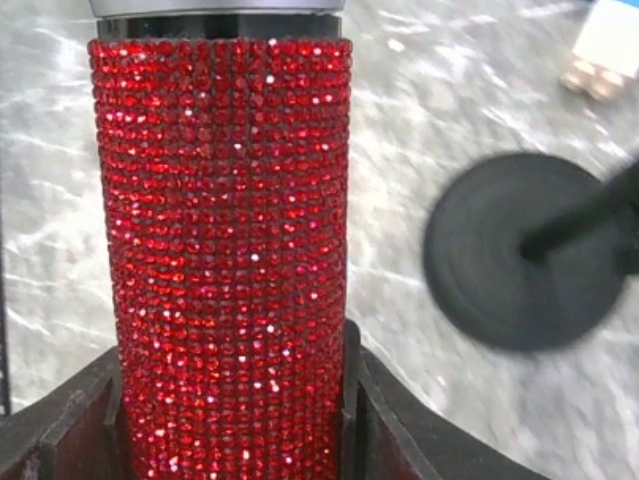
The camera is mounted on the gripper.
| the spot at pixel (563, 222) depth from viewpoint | 0.323 m |
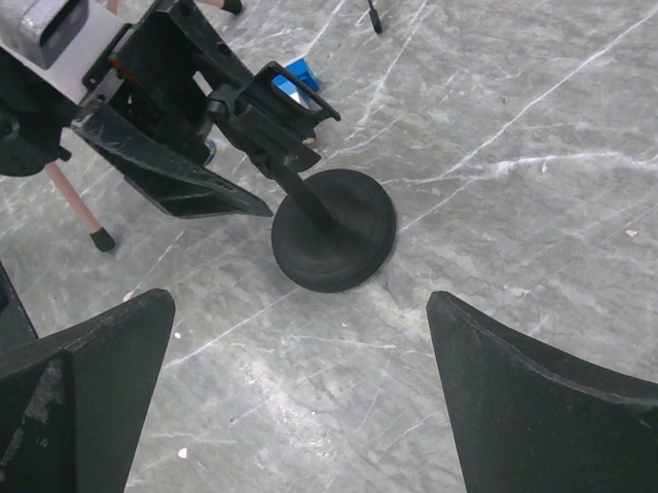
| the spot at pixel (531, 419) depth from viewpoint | 0.080 m |
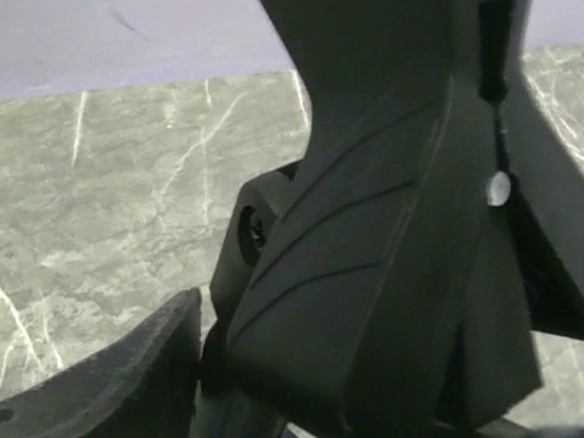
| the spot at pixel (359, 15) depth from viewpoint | 0.085 m |
